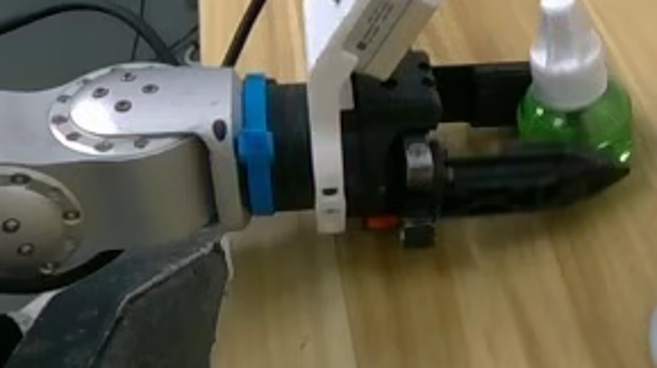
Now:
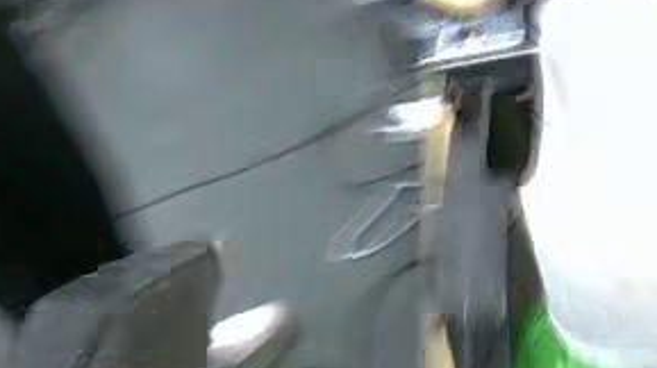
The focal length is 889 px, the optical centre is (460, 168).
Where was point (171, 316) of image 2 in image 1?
on the gripper
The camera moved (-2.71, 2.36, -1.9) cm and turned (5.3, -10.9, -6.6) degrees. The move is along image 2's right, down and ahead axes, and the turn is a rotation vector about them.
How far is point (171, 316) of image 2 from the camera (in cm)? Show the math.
Same point in image 1: it moves with the camera, so can't triangulate
Depth ≈ 8.6 cm
